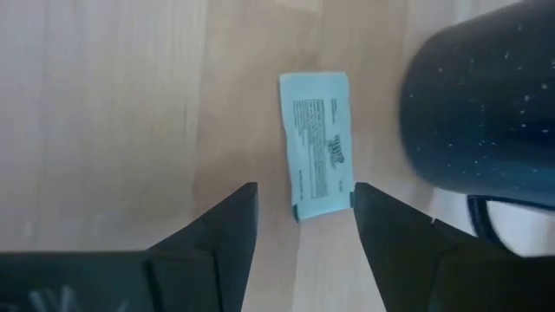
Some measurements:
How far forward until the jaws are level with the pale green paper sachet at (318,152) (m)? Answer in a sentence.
The remaining forward travel before the fingers are even with the pale green paper sachet at (318,152) is 0.024 metres.
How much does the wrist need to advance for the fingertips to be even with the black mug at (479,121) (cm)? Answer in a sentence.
For the fingertips to be even with the black mug at (479,121), the arm must advance 1.2 centimetres.
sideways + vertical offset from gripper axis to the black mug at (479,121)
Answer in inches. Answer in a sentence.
The alignment correction needed for the black mug at (479,121) in gripper coordinates is 2.7 inches to the right and 1.2 inches up.
